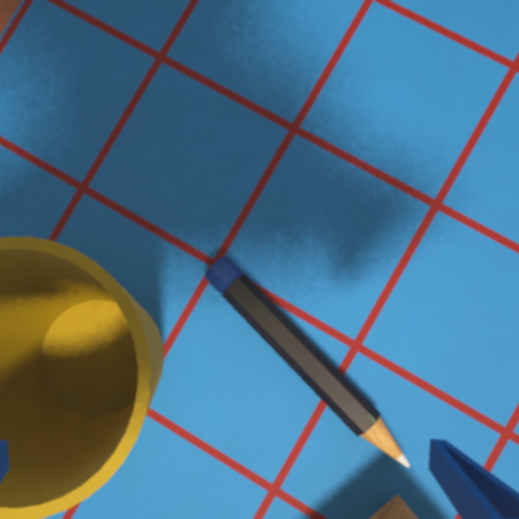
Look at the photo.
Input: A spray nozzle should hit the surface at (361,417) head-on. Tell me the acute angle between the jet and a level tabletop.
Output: 90 degrees
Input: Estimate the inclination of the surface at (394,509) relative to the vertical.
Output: 0 degrees
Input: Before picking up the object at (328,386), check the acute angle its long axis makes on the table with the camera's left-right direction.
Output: 46 degrees
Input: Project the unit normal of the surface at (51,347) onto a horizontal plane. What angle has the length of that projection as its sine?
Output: 0 degrees
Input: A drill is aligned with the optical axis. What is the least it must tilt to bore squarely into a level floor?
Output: 6 degrees
